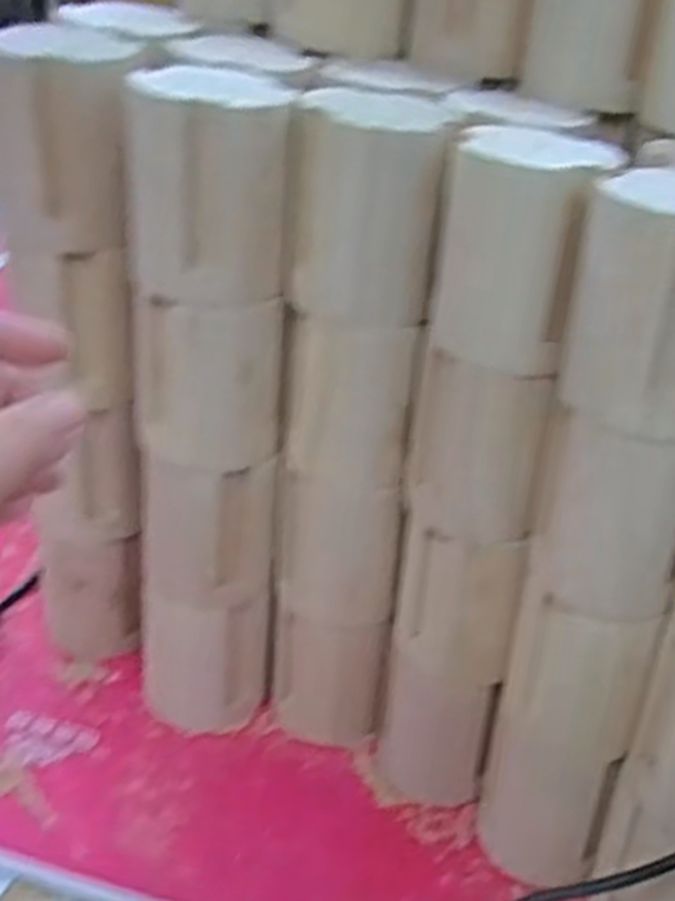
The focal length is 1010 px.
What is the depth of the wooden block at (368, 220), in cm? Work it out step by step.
Edge pixels: (378, 93), (347, 322)
Actual size ~ 11.7 cm
Apparent size = sqrt((378 - 347)**2 + (322 - 93)**2) = 231 px
Distance from the camera = focal length * actual size / apparent size = 1010 * 11.7 / 231 = 51.2 cm
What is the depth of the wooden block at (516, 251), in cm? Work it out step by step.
Edge pixels: (550, 131), (472, 364)
Actual size ~ 11.6 cm
Apparent size = sqrt((550 - 472)**2 + (364 - 131)**2) = 246 px
Distance from the camera = focal length * actual size / apparent size = 1010 * 11.6 / 246 = 47.6 cm
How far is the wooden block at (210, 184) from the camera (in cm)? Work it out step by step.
Edge pixels: (213, 67), (215, 304)
Actual size ~ 11.8 cm
Apparent size = sqrt((215 - 213)**2 + (304 - 67)**2) = 237 px
Distance from the camera = focal length * actual size / apparent size = 1010 * 11.8 / 237 = 50.3 cm
